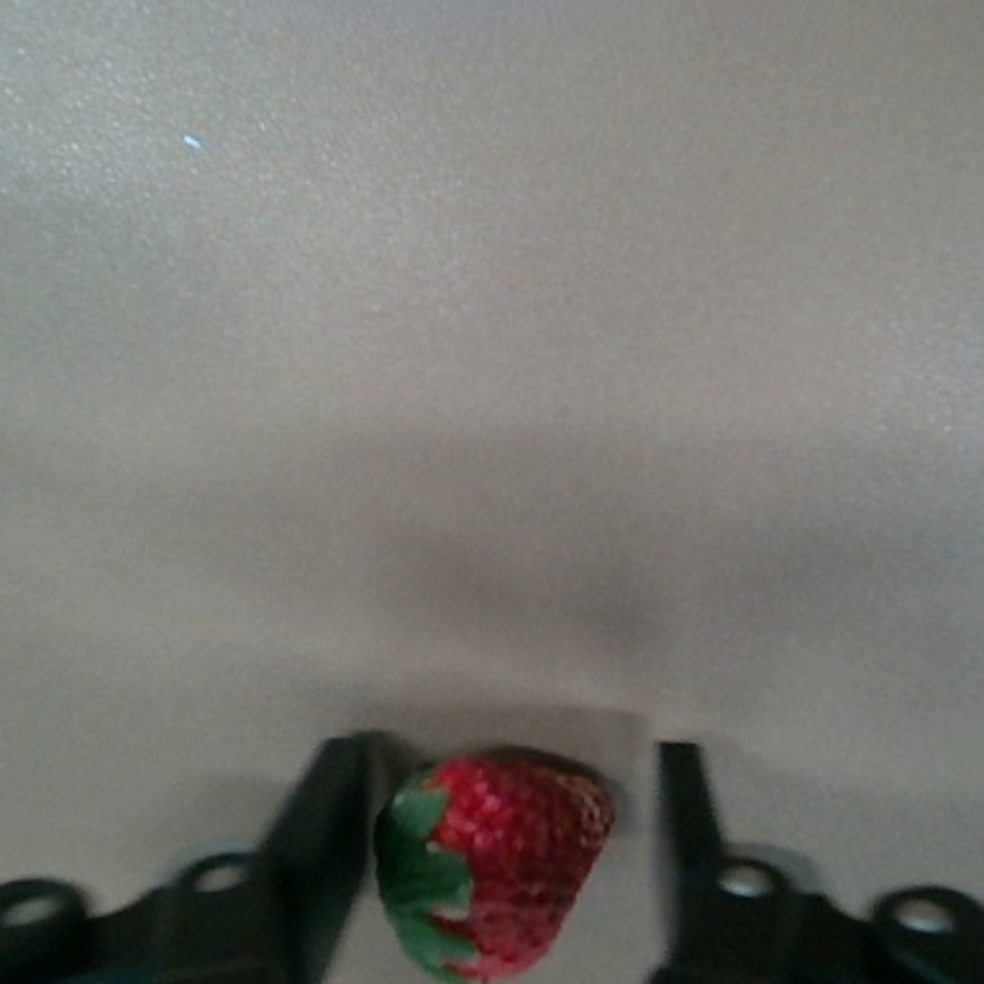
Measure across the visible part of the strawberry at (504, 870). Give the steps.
Physical span ~ 3.0 cm
Opposite edges: (385, 809), (570, 904)
Span in the image = sqrt((570 - 385)**2 + (904 - 809)**2) = 208 px
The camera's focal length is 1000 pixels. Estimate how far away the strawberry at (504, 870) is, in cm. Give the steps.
Depth = focal length * physical span / span in the image = 1000 * 3.0 / 208 = 14.4 cm
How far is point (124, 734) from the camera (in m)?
0.156
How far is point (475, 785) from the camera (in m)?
0.142
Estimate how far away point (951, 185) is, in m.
0.160
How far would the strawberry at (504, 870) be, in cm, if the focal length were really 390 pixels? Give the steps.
Depth = focal length * physical span / span in the image = 390 * 3.0 / 208 = 5.6 cm
